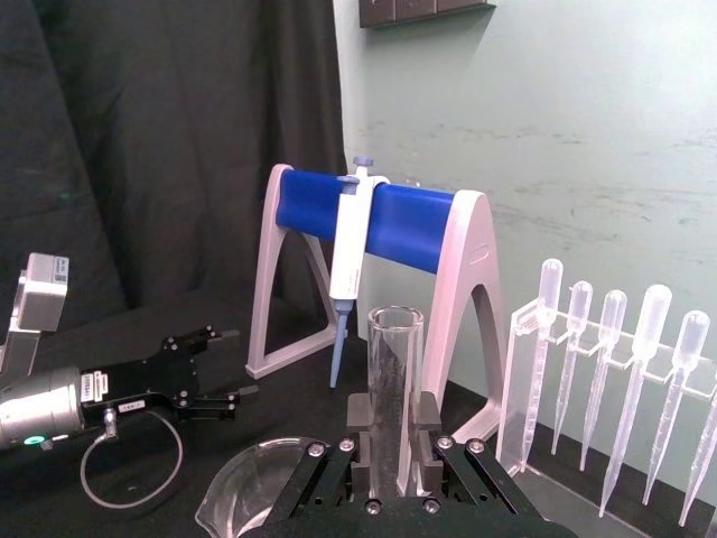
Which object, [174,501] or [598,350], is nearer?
[598,350]

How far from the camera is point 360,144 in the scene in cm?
95.7

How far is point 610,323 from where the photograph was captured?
0.31 m

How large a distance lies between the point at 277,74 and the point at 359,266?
0.56 m

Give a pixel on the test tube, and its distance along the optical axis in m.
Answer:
(393,358), 0.136 m

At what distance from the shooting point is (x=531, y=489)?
1.332ft

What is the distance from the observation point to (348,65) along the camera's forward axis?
89.9cm

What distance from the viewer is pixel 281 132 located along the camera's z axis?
864 mm

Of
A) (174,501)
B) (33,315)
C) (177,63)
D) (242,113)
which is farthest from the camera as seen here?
(242,113)

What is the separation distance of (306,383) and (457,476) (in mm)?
493

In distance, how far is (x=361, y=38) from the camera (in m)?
0.86

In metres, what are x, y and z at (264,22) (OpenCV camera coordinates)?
(-0.169, -0.448, 0.795)

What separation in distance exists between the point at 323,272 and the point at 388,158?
375mm

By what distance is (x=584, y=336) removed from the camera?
0.32 m

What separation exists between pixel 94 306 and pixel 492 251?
2.237ft

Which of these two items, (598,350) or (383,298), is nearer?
(598,350)

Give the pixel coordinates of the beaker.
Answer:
[249,493]

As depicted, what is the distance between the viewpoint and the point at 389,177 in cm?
93.2

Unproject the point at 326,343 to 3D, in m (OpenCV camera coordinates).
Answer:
(-0.049, 0.116, 0.696)
